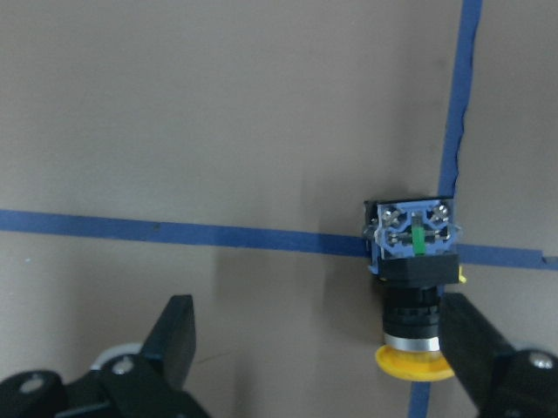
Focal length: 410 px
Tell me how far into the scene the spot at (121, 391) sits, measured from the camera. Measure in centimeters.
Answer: Close to 9.2 centimeters.
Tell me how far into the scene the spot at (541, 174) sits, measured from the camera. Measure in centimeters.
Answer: Close to 20.4 centimeters.
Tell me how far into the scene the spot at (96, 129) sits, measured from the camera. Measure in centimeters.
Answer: Close to 19.0 centimeters.
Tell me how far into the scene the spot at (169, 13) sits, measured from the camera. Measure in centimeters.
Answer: Close to 18.8 centimeters.
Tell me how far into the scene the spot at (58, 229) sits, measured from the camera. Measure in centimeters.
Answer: Close to 19.3 centimeters.
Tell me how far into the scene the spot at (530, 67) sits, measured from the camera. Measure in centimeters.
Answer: Close to 19.9 centimeters.
